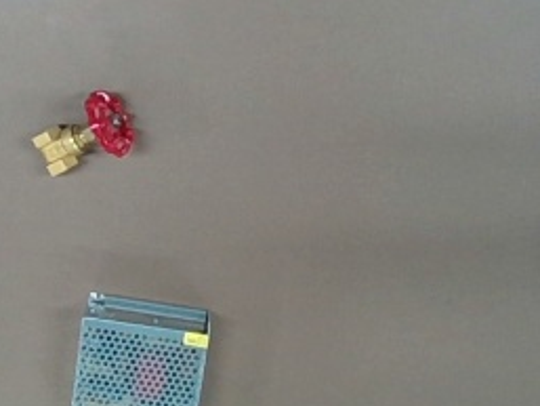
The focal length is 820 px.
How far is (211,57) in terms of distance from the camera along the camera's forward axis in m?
0.619

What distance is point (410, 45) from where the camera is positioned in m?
0.630

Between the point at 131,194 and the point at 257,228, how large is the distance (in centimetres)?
10.3

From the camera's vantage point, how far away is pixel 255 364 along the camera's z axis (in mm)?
677

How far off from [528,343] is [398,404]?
11.5 cm

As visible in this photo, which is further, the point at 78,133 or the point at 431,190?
the point at 431,190

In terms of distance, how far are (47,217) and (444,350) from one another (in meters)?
0.337

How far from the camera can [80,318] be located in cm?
65.8

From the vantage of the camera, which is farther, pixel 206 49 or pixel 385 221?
pixel 385 221

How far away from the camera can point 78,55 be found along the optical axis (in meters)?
0.610

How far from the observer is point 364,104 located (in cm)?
63.7

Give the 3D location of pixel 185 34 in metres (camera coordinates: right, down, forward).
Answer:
(-0.065, -0.128, 0.613)

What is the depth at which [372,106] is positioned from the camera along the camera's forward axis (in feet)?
2.093

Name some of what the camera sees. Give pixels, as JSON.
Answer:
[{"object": "grey mesh box", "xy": [141, 383]}]

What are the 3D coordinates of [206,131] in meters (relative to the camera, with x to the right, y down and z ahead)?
(-0.050, -0.056, 0.632)

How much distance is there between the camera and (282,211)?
2.134ft

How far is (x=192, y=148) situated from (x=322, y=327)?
0.180 meters
